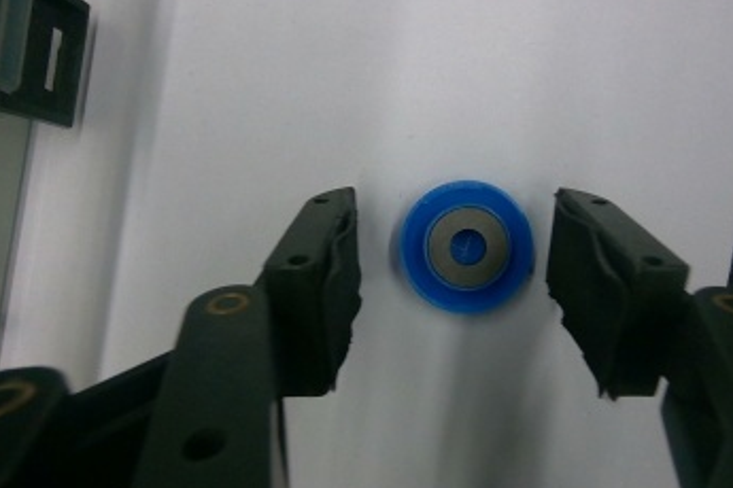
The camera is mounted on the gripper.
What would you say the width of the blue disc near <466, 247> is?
About 2.9 centimetres.
